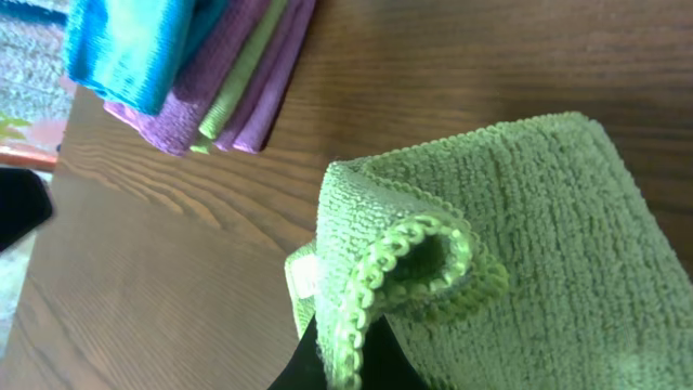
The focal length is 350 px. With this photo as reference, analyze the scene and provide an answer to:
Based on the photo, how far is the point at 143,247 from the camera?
35.8cm

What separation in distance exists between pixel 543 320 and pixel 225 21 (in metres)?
0.223

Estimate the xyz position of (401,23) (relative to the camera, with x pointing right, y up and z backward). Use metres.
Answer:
(0.035, 0.102, -0.210)

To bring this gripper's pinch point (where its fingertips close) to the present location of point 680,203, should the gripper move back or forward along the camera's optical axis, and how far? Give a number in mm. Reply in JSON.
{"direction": "forward", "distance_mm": 28}

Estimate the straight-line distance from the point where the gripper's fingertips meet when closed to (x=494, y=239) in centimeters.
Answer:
4.9

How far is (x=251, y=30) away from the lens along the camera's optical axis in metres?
0.229

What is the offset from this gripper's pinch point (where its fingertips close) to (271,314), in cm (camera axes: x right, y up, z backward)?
(-4.8, -4.6, -13.9)

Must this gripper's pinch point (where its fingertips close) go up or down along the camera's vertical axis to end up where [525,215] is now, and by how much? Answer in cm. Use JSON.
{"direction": "up", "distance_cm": 2.9}

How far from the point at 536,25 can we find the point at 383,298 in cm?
15.8

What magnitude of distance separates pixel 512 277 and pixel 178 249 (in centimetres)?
29.4

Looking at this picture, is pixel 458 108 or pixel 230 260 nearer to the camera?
pixel 458 108

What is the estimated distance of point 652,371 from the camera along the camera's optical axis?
0.295 ft

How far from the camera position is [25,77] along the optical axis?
69.4 centimetres

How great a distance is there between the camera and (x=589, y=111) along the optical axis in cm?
14.4

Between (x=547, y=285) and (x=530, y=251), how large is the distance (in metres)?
0.011

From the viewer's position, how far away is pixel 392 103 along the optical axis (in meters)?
0.204

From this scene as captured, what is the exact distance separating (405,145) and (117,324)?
35.8cm

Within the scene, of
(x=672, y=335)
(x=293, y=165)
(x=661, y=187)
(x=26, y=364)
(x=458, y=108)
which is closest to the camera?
(x=672, y=335)

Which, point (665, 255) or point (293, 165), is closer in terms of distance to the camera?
point (665, 255)

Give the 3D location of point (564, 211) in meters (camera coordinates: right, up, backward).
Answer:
(0.062, -0.005, -0.097)

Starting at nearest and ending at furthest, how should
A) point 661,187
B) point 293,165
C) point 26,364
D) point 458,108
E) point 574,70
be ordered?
point 661,187
point 574,70
point 458,108
point 293,165
point 26,364

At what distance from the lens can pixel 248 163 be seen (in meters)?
0.276

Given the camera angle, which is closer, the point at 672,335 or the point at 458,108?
the point at 672,335

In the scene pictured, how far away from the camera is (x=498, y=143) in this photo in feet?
0.334

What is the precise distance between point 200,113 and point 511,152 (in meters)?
0.197

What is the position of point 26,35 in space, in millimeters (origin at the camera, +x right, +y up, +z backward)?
(-620, 310, -683)

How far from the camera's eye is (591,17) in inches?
5.89
